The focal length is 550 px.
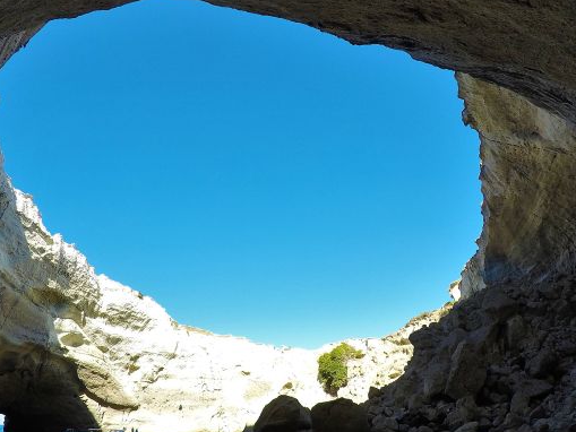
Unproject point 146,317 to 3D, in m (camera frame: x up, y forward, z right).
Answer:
(-9.20, 47.88, -12.85)

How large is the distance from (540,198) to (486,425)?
10938 millimetres

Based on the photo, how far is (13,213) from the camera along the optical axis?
3700 cm

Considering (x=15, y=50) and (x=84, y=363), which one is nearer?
(x=15, y=50)

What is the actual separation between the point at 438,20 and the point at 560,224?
19.9m

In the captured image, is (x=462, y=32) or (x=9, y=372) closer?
(x=462, y=32)

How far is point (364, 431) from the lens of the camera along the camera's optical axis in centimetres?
1947

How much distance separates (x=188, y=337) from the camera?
169ft

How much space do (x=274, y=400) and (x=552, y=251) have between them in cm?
1375

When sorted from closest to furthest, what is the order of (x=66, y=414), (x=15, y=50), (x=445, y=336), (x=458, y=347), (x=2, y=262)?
(x=15, y=50), (x=458, y=347), (x=445, y=336), (x=2, y=262), (x=66, y=414)

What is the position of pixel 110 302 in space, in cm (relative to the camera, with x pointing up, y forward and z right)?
(-746, 4525, -1531)

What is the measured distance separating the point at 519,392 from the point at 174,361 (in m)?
35.5

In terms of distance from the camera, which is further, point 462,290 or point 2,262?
point 462,290

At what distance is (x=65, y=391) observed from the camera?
1634 inches

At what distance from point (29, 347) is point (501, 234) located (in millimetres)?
31496

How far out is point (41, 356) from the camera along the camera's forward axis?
38.5 m

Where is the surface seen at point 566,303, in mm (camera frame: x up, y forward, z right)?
(-3311, 21247, 10124)

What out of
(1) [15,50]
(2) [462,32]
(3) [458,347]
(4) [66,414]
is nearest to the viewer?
(2) [462,32]

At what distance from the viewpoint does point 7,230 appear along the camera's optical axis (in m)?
36.4

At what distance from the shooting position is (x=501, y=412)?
17940 millimetres

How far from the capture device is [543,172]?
76.9 feet

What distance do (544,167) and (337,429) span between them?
13.2 meters

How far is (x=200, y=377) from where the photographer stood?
48.2 meters
